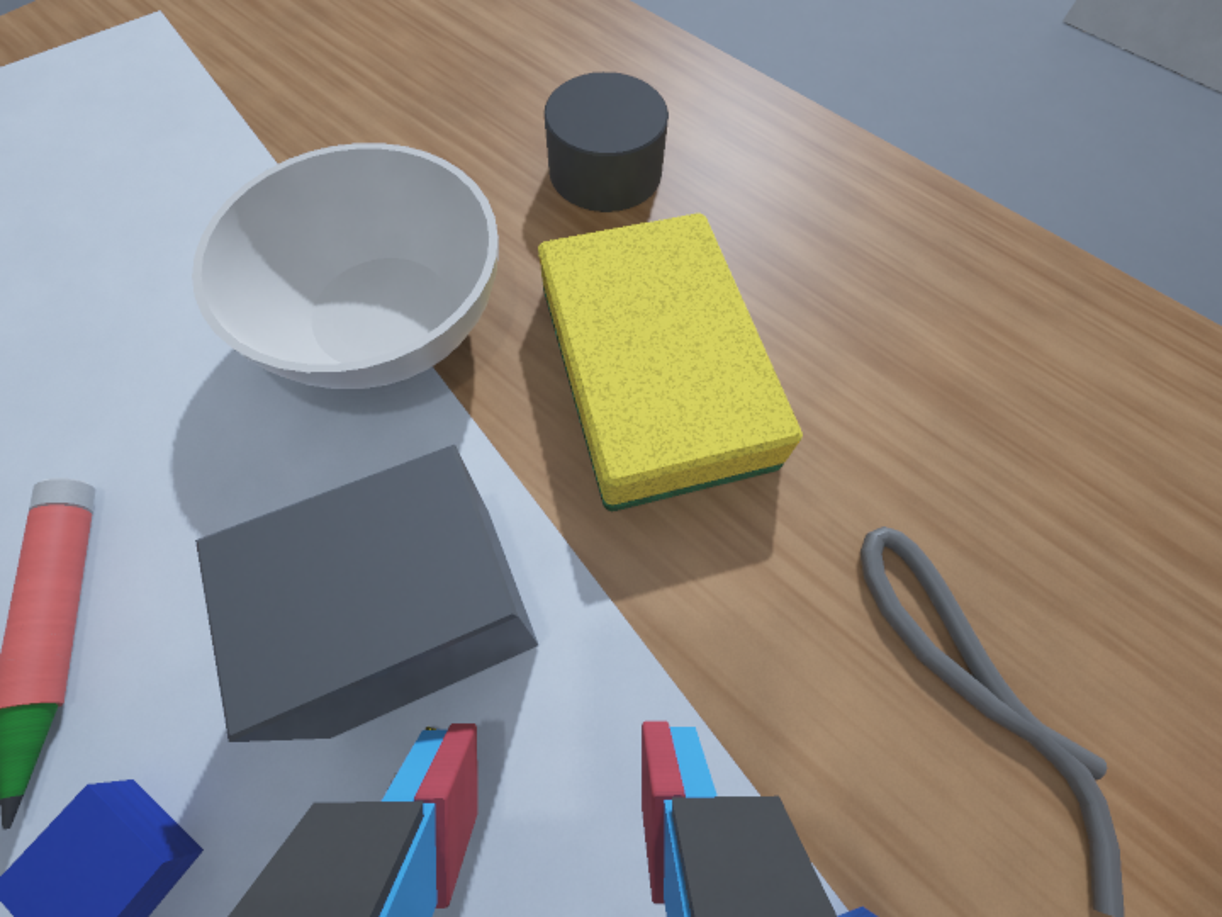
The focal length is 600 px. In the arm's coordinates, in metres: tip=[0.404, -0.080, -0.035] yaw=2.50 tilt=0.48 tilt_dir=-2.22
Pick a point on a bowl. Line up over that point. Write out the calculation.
Bowl: pixel (348, 265)
Spot straight below the gripper: (566, 761)
Error right in the image ≈ -0.094 m
Error up in the image ≈ 0.184 m
Image right, in the arm's axes = (cos(yaw), sin(yaw)) = (cos(2.50), sin(2.50)) = (-0.801, 0.598)
Image up, in the arm's axes = (-sin(yaw), cos(yaw)) = (-0.598, -0.801)
Move = error right × image right + error up × image up = -0.094 × (-0.801, 0.598) + 0.184 × (-0.598, -0.801) = (-0.035, -0.204) m
Target = tip + move = (0.404, -0.080) + (-0.035, -0.204) = (0.369, -0.284) m
Distance to move = √((-0.035)² + (-0.204)²) = 0.207 m
Lined up before moving (within 0.02 m)? 0.207 ≥ 0.02, so no
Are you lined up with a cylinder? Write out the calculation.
Cylinder: pixel (606, 140)
Spot straight below the gripper: (566, 761)
Error right in the image ≈ 0.013 m
Error up in the image ≈ 0.230 m
Image right, in the arm's axes = (cos(yaw), sin(yaw)) = (cos(2.50), sin(2.50)) = (-0.801, 0.598)
Image up, in the arm's axes = (-sin(yaw), cos(yaw)) = (-0.598, -0.801)
Move = error right × image right + error up × image up = 0.013 × (-0.801, 0.598) + 0.230 × (-0.598, -0.801) = (-0.148, -0.176) m
Target = tip + move = (0.404, -0.080) + (-0.148, -0.176) = (0.256, -0.256) m
Distance to move = √((-0.148)² + (-0.176)²) = 0.230 m
Lined up (within 0.02 m)? 0.230 ≥ 0.02, so no
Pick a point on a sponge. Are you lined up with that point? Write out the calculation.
Sponge: pixel (664, 362)
Spot straight below the gripper: (566, 761)
Error right in the image ≈ 0.032 m
Error up in the image ≈ 0.124 m
Image right, in the arm's axes = (cos(yaw), sin(yaw)) = (cos(2.50), sin(2.50)) = (-0.801, 0.598)
Image up, in the arm's axes = (-sin(yaw), cos(yaw)) = (-0.598, -0.801)
Move = error right × image right + error up × image up = 0.032 × (-0.801, 0.598) + 0.124 × (-0.598, -0.801) = (-0.100, -0.080) m
Target = tip + move = (0.404, -0.080) + (-0.100, -0.080) = (0.304, -0.160) m
Distance to move = √((-0.100)² + (-0.080)²) = 0.128 m
Lined up (within 0.02 m)? 0.128 ≥ 0.02, so no
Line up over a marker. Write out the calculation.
Marker: pixel (41, 629)
Spot straight below the gripper: (566, 761)
Error right in the image ≈ -0.155 m
Error up in the image ≈ 0.037 m
Image right, in the arm's axes = (cos(yaw), sin(yaw)) = (cos(2.50), sin(2.50)) = (-0.801, 0.598)
Image up, in the arm's axes = (-sin(yaw), cos(yaw)) = (-0.598, -0.801)
Move = error right × image right + error up × image up = -0.155 × (-0.801, 0.598) + 0.037 × (-0.598, -0.801) = (0.102, -0.122) m
Target = tip + move = (0.404, -0.080) + (0.102, -0.122) = (0.506, -0.202) m
Distance to move = √(0.102² + (-0.122)²) = 0.159 m
Lined up before moving (within 0.02 m)? 0.159 ≥ 0.02, so no
